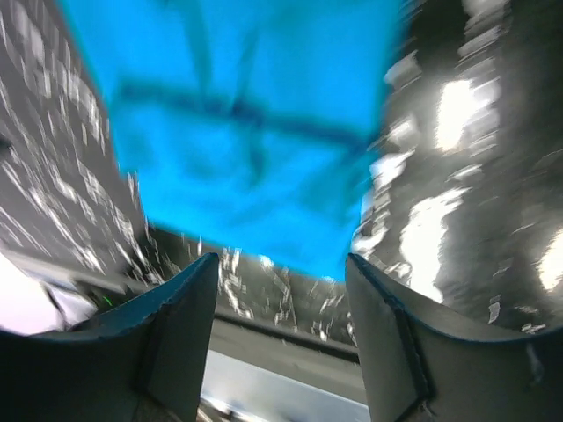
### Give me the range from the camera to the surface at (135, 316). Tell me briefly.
Depth: 8.1 centimetres.

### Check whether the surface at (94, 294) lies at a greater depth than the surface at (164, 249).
yep

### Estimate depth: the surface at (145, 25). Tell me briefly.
Depth: 20.4 centimetres.

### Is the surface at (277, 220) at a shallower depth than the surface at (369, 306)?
nope

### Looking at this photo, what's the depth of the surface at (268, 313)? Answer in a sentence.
I'd say 41.8 centimetres.

